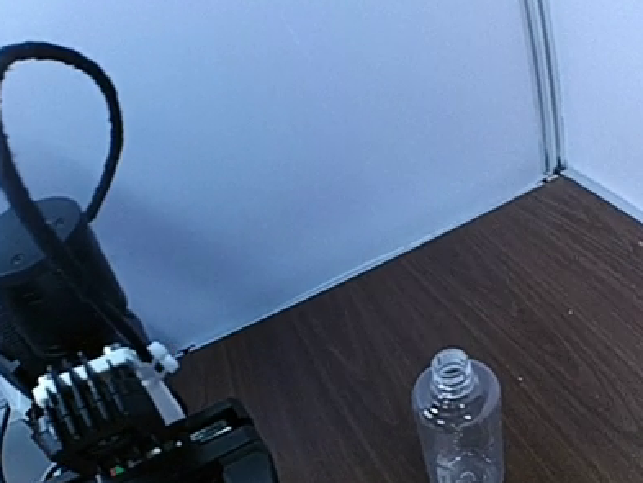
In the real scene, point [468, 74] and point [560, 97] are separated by 16.5cm, point to point.
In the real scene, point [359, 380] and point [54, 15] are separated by 52.7cm, point to point.
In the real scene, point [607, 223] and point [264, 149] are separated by 47.1cm, point to point.
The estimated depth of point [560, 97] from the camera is 78.6cm.
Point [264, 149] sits 68.7cm from the camera.
